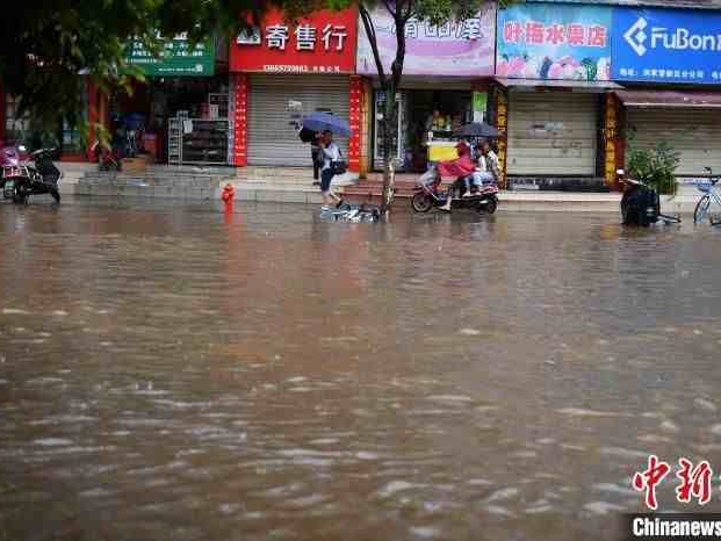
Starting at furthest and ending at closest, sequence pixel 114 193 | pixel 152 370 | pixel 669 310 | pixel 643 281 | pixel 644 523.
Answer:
pixel 114 193 > pixel 643 281 > pixel 669 310 > pixel 152 370 > pixel 644 523

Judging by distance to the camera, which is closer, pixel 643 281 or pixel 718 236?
pixel 643 281

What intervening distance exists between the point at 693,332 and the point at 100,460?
5.62 meters

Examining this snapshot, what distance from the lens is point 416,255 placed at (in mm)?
16165

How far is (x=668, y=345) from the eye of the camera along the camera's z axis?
9.32 meters

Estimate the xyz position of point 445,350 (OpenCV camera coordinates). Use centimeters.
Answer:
(59, 56, 892)

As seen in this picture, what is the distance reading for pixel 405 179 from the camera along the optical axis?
30693mm

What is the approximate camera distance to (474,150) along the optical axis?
29846mm

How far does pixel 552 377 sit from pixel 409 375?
896 mm

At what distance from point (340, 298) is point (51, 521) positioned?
674 cm

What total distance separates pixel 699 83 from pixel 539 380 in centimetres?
2547

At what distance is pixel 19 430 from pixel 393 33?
25.2m

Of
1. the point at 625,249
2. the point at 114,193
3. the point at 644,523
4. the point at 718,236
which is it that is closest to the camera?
the point at 644,523

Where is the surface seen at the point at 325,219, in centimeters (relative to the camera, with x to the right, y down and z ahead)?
(-63, -92, 2315)

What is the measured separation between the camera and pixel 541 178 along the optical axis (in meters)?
31.5

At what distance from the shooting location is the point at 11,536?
4.74m

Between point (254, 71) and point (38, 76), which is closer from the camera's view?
point (38, 76)

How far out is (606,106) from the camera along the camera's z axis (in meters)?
31.5

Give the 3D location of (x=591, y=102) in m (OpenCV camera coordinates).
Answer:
(5.80, -4.21, 31.90)

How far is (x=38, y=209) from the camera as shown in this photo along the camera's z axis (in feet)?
77.6

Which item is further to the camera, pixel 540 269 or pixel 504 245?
pixel 504 245

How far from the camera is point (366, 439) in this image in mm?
6305

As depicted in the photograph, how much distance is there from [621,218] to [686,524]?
21556 millimetres
